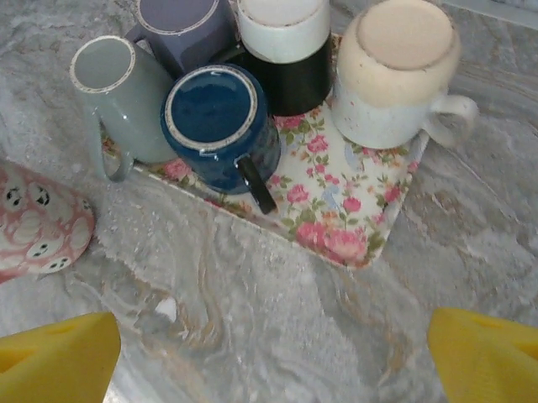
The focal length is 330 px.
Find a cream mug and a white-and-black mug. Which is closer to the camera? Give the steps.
Cream mug: pixel (395, 71), depth: about 22.1 cm
White-and-black mug: pixel (284, 42), depth: about 24.3 cm
Comparison: 22.1 < 24.3
Answer: cream mug
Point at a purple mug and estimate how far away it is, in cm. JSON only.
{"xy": [180, 25], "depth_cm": 26.5}
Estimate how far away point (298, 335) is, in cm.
27.6
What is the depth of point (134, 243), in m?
0.313
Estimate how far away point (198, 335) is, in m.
0.285
